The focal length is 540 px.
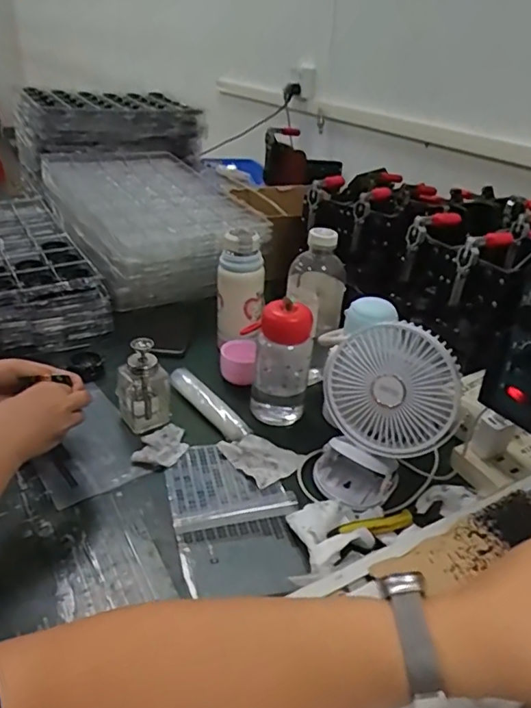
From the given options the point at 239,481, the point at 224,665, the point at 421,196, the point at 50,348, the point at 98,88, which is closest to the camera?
the point at 224,665

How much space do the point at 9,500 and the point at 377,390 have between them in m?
0.43

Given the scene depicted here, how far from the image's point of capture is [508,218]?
1.05m

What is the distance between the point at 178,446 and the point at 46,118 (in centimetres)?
117.9

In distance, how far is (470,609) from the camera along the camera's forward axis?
9.74 inches

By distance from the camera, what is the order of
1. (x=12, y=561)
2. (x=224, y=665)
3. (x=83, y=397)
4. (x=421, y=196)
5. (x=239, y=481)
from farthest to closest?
(x=421, y=196)
(x=239, y=481)
(x=83, y=397)
(x=12, y=561)
(x=224, y=665)

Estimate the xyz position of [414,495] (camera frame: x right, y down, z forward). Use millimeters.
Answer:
(180, 171, 650)

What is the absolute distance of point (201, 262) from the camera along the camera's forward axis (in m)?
0.99

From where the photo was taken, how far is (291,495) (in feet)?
2.00

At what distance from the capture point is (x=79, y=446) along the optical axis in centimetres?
70.2

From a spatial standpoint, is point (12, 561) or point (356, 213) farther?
point (356, 213)

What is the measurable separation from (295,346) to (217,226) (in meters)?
0.43

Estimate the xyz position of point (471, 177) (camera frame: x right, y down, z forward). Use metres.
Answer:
(0.655, -0.563, 1.707)

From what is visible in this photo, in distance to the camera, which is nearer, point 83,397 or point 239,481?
point 83,397

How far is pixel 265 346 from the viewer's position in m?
0.71

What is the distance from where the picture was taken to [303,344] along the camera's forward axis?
698 mm

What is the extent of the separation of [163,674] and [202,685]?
19 millimetres

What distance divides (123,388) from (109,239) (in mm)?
416

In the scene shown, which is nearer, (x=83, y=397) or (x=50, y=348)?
(x=83, y=397)

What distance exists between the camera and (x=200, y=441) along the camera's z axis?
716 millimetres

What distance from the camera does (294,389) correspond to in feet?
2.37

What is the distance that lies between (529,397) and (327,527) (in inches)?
9.81

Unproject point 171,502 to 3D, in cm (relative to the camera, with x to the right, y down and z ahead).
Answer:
(-10.7, 16.9, 60.7)
